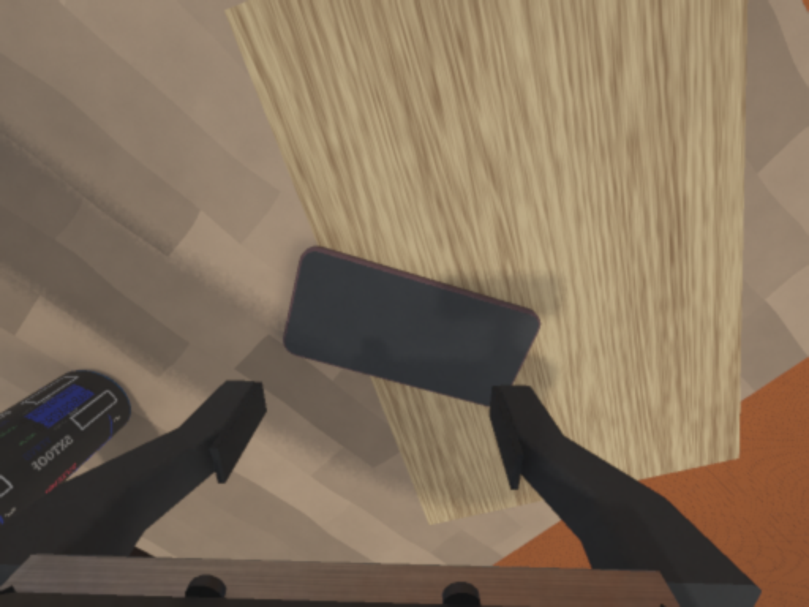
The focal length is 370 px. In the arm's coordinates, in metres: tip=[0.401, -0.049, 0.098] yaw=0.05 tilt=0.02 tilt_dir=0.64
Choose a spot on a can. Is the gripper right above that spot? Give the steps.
Can: at (56, 435)
Going straight down, the gripper lands at: (392, 278)
Offset right in the image ~ -0.191 m
Offset up in the image ~ -0.081 m
Image right, in the arm's axes = (cos(yaw), sin(yaw)) = (cos(0.05), sin(0.05)) = (0.999, 0.050)
Image up, in the arm's axes = (-sin(yaw), cos(yaw)) = (-0.050, 0.999)
Move = offset right * image right + offset up * image up = -0.191 * (0.999, 0.050) + (-0.081) * (-0.050, 0.999) = (-0.187, -0.090) m
Target = tip + move = (0.401, -0.049) + (-0.187, -0.090) = (0.214, -0.139) m
Distance to move = sqrt((-0.187)**2 + (-0.090)**2) = 0.208 m
Lined up (within 0.02 m)? 0.208 >= 0.02, so no
